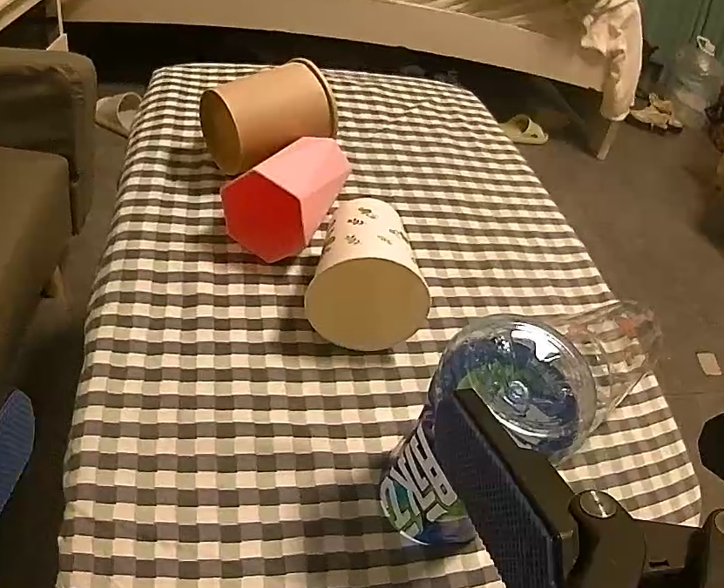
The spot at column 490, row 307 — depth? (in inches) Somewhere near 15.0 inches.
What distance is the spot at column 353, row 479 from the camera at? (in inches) The spot at column 353, row 479 sits about 10.6 inches away.
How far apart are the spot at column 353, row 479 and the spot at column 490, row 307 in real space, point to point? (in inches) Approximately 6.6 inches.
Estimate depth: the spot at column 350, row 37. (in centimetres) Maybe 137.7 centimetres.
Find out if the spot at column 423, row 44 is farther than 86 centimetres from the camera yes
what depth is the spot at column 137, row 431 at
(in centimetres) About 25.5 centimetres.
